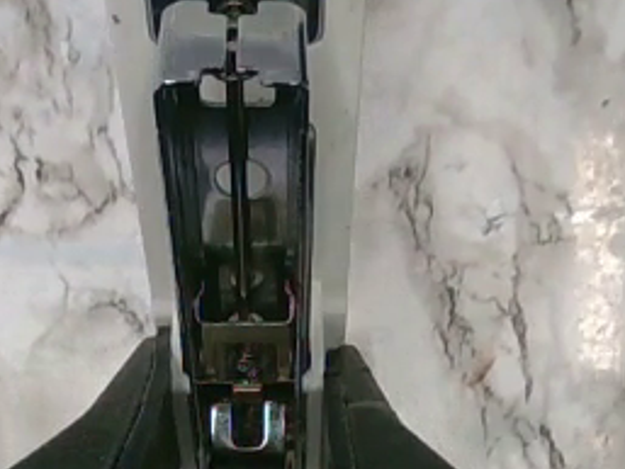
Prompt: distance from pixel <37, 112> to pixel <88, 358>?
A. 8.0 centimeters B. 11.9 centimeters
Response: A

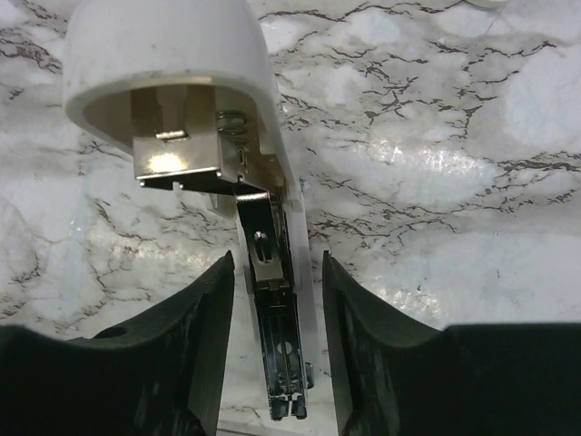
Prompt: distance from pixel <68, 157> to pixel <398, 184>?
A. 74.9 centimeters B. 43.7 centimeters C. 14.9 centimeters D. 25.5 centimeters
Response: C

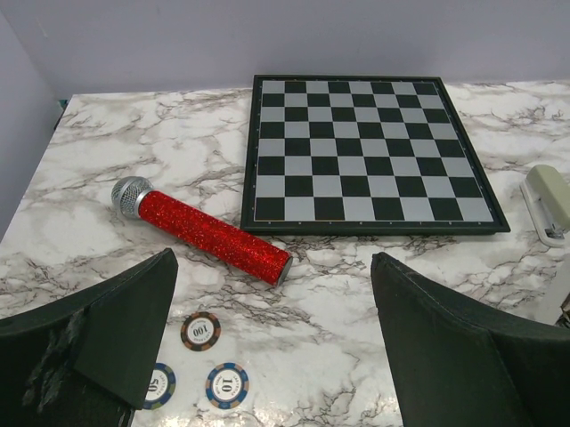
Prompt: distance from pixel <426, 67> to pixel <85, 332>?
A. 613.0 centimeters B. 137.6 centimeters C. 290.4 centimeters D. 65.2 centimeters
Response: D

